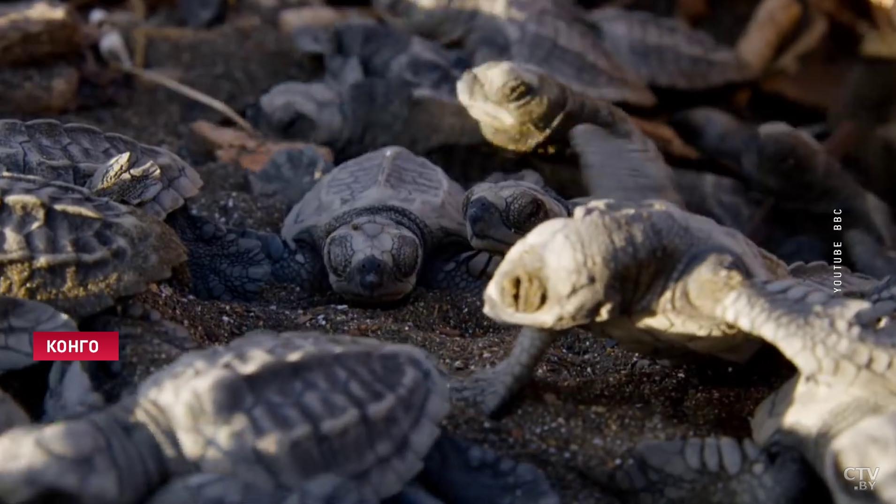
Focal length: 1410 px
The distance between the lens and the dark gray turtle at column 623, row 286 is 7.5 inches.
Measured along its longest side, the turtle shell at column 303, row 411 is about 1.6 inches.
In camera coordinates, the turtle shell at column 303, row 411 has a depth of 7.2 inches.
